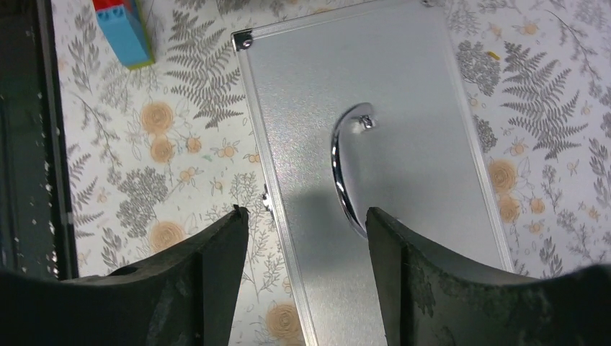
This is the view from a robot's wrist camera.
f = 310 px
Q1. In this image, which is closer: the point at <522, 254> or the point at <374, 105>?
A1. The point at <374, 105>

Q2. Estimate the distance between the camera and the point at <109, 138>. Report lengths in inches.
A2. 15.0 inches

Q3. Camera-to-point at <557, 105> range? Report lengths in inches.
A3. 15.4 inches

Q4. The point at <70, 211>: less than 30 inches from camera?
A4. Yes

